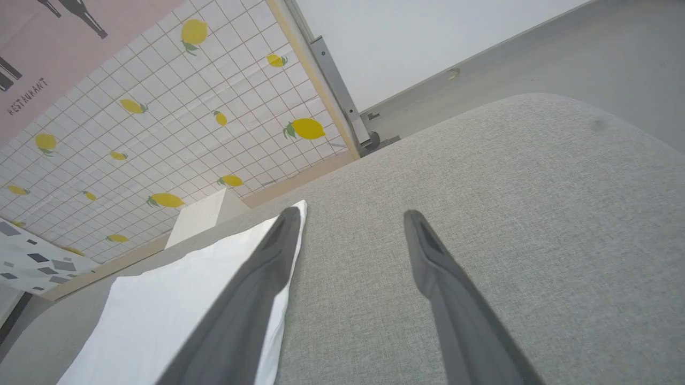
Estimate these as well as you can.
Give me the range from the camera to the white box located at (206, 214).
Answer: The camera sees the white box located at (206, 214) at a depth of 89.2 cm.
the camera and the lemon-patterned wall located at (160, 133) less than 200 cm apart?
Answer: yes
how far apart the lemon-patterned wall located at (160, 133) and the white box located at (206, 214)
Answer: The 3D distance between the lemon-patterned wall located at (160, 133) and the white box located at (206, 214) comes to 28.8 cm.
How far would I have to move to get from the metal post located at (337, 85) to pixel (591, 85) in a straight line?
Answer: distance from the metal post located at (337, 85) to pixel (591, 85) is roughly 72.0 cm
